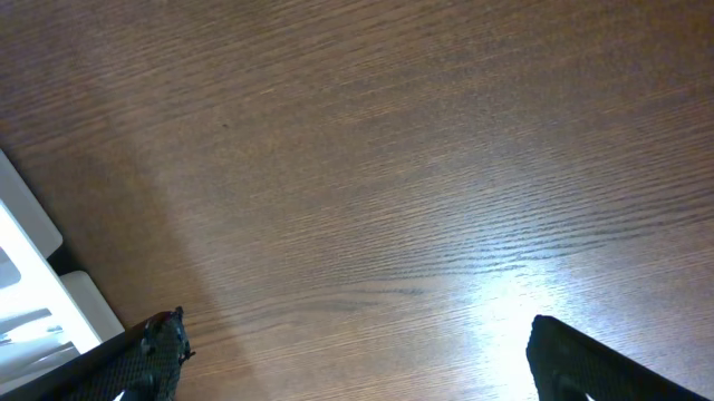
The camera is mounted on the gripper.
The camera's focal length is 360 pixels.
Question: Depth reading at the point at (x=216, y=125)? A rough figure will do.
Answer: Somewhere near 9 inches.

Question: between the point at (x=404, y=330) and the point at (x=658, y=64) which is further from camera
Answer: The more distant is the point at (x=404, y=330).

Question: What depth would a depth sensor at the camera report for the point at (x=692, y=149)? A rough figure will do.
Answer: Close to 9 inches.

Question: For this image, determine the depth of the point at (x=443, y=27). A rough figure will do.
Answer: That's 9 inches.

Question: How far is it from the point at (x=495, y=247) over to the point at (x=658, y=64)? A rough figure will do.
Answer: Around 6 inches, point to point.

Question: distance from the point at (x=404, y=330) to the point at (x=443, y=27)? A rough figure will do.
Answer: Approximately 9 inches.

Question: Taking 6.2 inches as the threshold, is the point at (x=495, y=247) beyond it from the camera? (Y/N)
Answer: Y.

